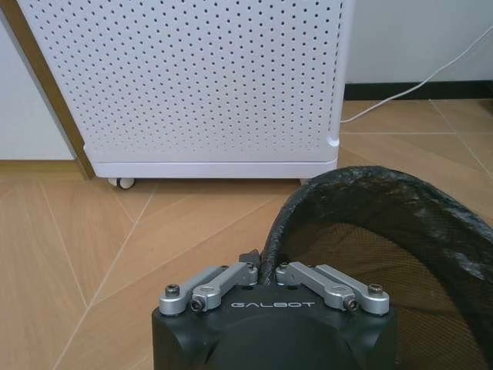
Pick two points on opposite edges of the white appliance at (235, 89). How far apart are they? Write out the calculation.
True size ~ 54.6 cm
Edges: (61, 89), (343, 89)
Size in pixels = 343 - 61 = 282 px
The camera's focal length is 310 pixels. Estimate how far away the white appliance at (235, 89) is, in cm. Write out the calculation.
Depth = focal length * true size / size in pixels = 310 * 54.6 / 282 = 60.0 cm
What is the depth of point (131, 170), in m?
0.720
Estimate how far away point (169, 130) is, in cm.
63.9
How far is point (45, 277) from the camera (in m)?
0.586
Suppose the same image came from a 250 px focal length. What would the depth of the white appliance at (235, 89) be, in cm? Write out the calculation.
Depth = focal length * true size / size in pixels = 250 * 54.6 / 282 = 48.4 cm
